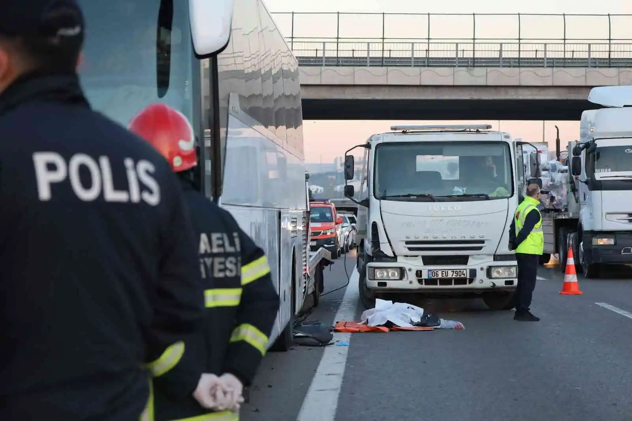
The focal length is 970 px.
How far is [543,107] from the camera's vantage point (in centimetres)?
5034

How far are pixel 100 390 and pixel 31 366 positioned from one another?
17 cm

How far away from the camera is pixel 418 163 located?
47.9 ft

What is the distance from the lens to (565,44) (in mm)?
50125

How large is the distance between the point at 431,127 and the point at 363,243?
2.39 m

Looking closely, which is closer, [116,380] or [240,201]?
[116,380]

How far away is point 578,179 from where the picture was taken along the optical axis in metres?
22.9

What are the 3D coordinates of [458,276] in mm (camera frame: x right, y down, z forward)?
(2081, 958, 14078)

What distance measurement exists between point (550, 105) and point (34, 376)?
49.1 meters

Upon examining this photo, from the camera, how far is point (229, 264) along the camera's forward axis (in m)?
3.15

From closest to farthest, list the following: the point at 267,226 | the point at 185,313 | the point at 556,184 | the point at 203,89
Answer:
the point at 185,313 < the point at 203,89 < the point at 267,226 < the point at 556,184

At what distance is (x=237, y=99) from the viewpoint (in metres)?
7.17

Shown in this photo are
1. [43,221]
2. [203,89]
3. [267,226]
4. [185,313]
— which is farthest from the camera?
[267,226]

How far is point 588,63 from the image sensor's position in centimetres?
5103

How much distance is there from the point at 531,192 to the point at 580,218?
10023 millimetres

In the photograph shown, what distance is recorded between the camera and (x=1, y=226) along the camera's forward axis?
2162mm

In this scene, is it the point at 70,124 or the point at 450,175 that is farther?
the point at 450,175

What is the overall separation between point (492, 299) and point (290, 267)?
5.86m

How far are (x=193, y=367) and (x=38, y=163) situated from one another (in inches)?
33.8

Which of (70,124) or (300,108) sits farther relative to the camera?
(300,108)

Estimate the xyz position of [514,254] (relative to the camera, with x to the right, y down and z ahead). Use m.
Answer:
(2.92, 0.65, 14.22)

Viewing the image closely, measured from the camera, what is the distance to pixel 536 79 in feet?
152

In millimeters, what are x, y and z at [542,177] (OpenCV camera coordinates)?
(6668, -982, 28438)
